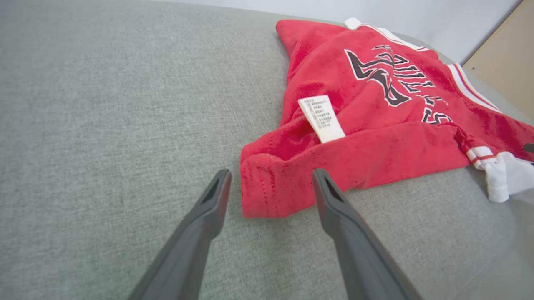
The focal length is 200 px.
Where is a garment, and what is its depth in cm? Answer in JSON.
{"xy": [423, 126], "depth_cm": 18.2}
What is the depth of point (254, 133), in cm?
15.0
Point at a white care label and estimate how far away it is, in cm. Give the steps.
Location: (316, 105)
Opposite edges: (311, 96), (331, 140)
Apparent size = sqrt((331 - 311)^2 + (140 - 96)^2) = 48 px
Actual size: about 3.1 cm
Distance = focal length * actual size / apparent size = 200 * 3.1 / 48 = 12.9 cm
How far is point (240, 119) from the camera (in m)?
0.154
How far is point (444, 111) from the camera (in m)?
0.238
